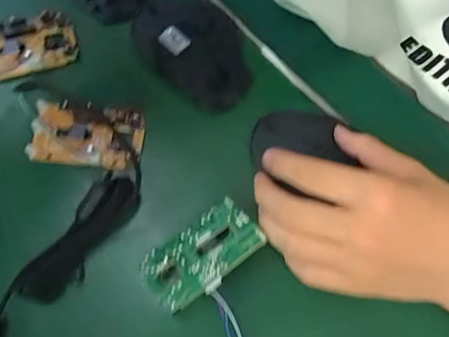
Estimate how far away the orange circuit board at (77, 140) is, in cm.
32.8
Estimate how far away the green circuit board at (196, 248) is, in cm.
29.1
